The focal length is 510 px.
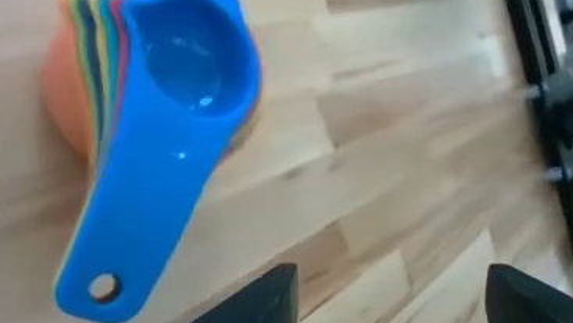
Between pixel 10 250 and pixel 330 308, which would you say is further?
pixel 330 308

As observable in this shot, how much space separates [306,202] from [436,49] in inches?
9.19

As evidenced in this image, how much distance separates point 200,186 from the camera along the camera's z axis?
194mm

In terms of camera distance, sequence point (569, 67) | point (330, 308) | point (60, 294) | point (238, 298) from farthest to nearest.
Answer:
1. point (569, 67)
2. point (330, 308)
3. point (60, 294)
4. point (238, 298)

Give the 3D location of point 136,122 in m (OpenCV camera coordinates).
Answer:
(-0.051, -0.013, 0.183)

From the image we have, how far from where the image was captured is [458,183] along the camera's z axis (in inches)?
17.92

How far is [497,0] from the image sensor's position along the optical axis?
587mm

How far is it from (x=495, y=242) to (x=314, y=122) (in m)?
0.263

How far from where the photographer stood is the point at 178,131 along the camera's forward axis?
7.53 inches

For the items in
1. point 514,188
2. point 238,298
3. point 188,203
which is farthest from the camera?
point 514,188

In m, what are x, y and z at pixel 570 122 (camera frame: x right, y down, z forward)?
(0.345, -0.049, 0.580)

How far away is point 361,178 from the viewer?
0.366m

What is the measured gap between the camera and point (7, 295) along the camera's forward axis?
0.693 feet

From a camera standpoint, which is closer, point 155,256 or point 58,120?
point 155,256

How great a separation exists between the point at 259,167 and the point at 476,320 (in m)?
0.272

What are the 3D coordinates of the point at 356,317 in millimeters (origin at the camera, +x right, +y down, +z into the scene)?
(48, 107, 336)

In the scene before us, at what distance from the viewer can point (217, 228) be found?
28.0 cm

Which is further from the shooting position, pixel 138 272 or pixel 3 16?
pixel 3 16

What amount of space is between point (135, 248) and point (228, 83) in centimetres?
8.0

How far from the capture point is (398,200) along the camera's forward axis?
1.284 ft

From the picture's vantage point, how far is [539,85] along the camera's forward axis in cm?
60.4

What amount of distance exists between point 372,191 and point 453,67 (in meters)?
0.191

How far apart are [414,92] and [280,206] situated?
0.188 meters
